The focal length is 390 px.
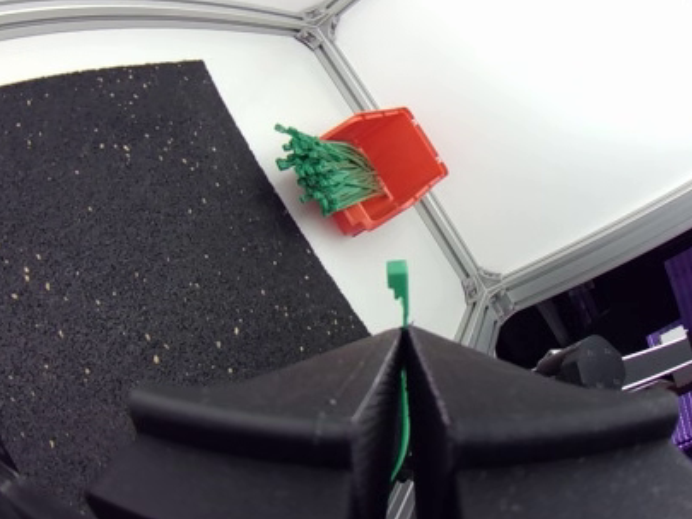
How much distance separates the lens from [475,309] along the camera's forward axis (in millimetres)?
737

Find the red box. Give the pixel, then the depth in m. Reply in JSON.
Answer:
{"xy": [392, 168], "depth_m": 0.672}

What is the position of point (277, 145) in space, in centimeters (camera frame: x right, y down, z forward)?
(-10.2, -16.2, 54.1)

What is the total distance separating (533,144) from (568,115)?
90mm

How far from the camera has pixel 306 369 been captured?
0.216 feet

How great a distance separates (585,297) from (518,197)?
1268mm

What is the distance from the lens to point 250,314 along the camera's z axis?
385 millimetres

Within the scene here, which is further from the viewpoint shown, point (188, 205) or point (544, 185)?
point (544, 185)

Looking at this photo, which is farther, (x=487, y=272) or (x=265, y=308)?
(x=487, y=272)

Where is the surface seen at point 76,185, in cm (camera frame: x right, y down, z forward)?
(-24.9, -6.0, 28.6)

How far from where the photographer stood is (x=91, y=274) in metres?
0.276

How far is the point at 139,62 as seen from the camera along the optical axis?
39.5cm

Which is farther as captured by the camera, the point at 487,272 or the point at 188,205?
the point at 487,272

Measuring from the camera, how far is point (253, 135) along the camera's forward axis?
509 millimetres

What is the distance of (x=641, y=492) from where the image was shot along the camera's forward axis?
26 millimetres

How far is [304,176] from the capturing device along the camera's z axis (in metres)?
0.434

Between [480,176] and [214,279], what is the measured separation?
1.876ft

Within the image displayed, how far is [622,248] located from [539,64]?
0.396m
